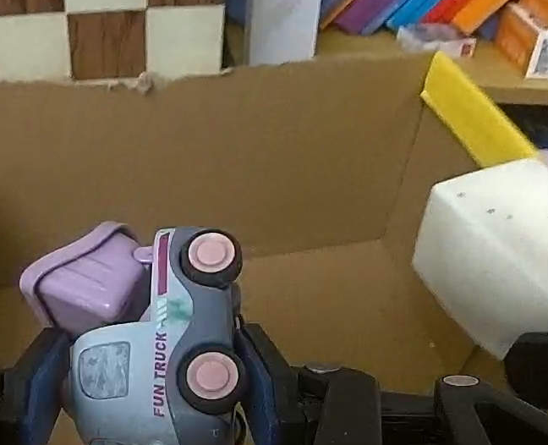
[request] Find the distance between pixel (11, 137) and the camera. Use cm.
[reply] The depth is 23 cm.
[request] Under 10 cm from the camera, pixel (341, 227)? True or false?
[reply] False
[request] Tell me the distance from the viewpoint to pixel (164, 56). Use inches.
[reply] Estimated at 10 in.
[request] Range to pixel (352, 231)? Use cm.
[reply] Pixel (352, 231) sits about 34 cm away.
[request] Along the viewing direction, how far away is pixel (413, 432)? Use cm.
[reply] It's about 10 cm away.
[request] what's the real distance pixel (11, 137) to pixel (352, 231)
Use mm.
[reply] It's about 184 mm.
